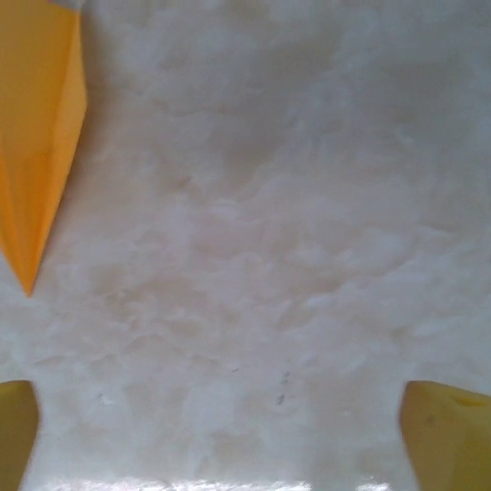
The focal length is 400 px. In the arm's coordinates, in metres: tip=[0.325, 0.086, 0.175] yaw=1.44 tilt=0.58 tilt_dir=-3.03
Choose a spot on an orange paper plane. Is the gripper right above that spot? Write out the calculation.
Orange paper plane: pixel (5, 112)
Where the gripper would land: (258, 333)
Offset right in the image: about -0.155 m
Offset up in the image: about 0.140 m
Image right, in the arm's axes = (cos(yaw), sin(yaw)) = (cos(1.44), sin(1.44)) = (0.130, 0.991)
Image up, in the arm's axes = (-sin(yaw), cos(yaw)) = (-0.991, 0.130)
Move = offset right * image right + offset up * image up = -0.155 * (0.130, 0.991) + 0.140 * (-0.991, 0.130) = (-0.159, -0.135) m
Goal = tip + move = (0.325, 0.086) + (-0.159, -0.135) = (0.166, -0.049) m
Distance to move = sqrt((-0.159)^2 + (-0.135)^2) = 0.209 m
Lined up (within 0.02 m)? 0.209 >= 0.02, so no
